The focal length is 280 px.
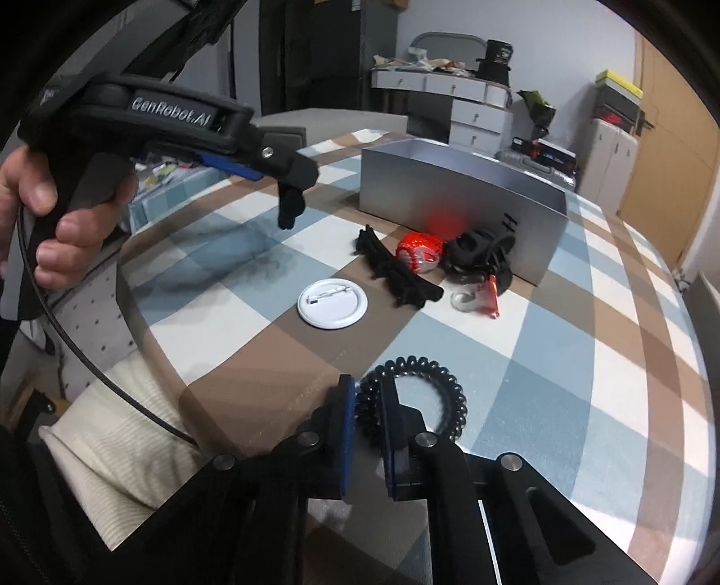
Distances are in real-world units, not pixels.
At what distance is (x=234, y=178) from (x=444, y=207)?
0.31m

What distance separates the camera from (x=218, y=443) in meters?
0.10

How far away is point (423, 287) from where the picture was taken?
168mm

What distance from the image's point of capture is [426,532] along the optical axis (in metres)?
0.08

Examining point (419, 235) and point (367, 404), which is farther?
point (419, 235)

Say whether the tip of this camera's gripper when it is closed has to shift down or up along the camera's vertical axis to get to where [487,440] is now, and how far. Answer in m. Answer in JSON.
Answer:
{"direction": "down", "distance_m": 0.023}

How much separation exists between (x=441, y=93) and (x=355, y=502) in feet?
6.27

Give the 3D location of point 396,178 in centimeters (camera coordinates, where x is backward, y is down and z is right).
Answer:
(-21.5, -11.4, 2.4)

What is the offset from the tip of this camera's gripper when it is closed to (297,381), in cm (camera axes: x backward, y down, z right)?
(-0.2, -0.3, -3.6)

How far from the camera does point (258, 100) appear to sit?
2077 mm

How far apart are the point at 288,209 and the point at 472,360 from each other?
0.440 ft

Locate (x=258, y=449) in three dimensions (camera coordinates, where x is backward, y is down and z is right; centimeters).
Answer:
(-10.5, 6.0, -4.8)

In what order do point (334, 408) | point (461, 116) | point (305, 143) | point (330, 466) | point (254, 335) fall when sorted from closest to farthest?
1. point (330, 466)
2. point (334, 408)
3. point (254, 335)
4. point (305, 143)
5. point (461, 116)

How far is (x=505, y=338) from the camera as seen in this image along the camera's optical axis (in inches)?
6.13

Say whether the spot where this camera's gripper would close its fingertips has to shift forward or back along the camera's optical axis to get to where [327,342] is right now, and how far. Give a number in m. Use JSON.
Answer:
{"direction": "forward", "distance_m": 0.019}

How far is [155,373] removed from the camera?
126mm

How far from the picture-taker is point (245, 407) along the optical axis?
0.388 feet

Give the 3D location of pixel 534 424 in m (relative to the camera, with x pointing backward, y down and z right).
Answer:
(-0.116, 0.057, 0.086)

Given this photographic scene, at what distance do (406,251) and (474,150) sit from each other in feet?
5.66

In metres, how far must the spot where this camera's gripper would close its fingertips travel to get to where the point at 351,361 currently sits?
0.02

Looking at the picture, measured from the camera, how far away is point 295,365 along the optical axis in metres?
0.14

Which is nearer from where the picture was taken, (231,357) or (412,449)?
(412,449)

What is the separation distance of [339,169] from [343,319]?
292 mm

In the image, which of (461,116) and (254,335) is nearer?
(254,335)

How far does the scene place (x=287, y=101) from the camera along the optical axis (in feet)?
6.36

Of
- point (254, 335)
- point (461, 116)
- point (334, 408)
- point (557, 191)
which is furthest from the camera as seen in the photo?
point (461, 116)

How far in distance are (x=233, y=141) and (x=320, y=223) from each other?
165 mm
